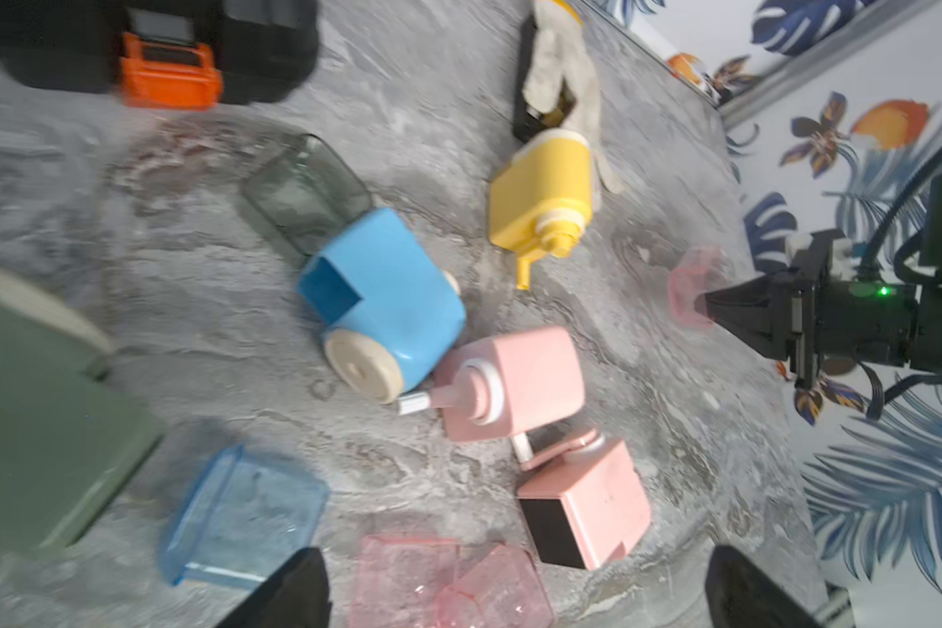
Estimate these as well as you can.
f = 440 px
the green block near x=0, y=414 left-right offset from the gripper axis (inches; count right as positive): -6.4
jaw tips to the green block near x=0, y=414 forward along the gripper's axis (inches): 1.9
